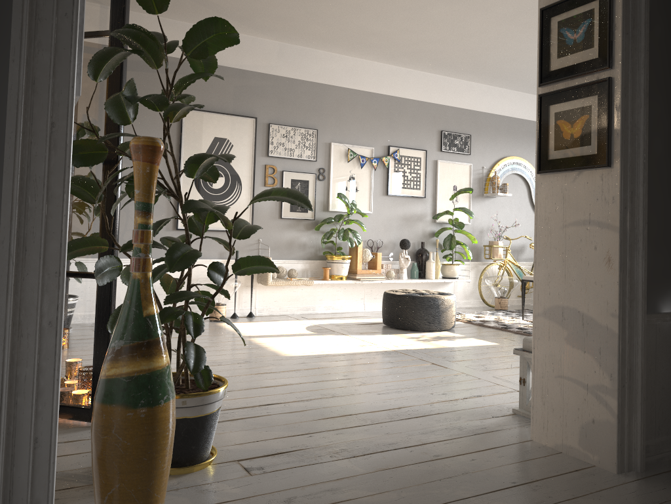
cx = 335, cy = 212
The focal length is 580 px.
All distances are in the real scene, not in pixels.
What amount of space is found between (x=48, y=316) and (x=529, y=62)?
660cm

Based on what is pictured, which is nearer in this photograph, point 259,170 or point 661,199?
point 661,199

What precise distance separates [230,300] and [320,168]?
5.86ft

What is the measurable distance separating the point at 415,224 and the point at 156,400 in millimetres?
5960

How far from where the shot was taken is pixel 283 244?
21.0 ft

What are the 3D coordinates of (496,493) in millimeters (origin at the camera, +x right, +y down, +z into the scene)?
(559, 974, 2013)

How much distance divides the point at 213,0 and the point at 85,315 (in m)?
3.63

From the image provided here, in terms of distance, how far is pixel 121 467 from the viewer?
1.45 metres

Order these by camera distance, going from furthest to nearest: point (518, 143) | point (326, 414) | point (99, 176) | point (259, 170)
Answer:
point (518, 143) → point (259, 170) → point (326, 414) → point (99, 176)

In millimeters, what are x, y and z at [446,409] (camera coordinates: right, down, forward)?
(570, 1012, 2976)

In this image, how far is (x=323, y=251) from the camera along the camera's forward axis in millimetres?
6624

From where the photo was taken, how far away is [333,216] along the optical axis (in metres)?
6.70

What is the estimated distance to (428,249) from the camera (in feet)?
24.2

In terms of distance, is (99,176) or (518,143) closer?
(99,176)

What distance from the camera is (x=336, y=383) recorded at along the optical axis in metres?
3.44

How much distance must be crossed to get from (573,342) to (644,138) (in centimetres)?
87

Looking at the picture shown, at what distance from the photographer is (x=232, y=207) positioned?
240 inches

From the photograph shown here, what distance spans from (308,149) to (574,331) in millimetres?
4495

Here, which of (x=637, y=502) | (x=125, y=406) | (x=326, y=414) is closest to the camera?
(x=125, y=406)

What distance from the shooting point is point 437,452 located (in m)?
2.38

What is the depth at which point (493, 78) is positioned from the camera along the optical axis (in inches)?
298

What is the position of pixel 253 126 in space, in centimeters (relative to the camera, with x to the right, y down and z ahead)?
(-88, -92, 622)

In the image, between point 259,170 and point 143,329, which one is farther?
point 259,170
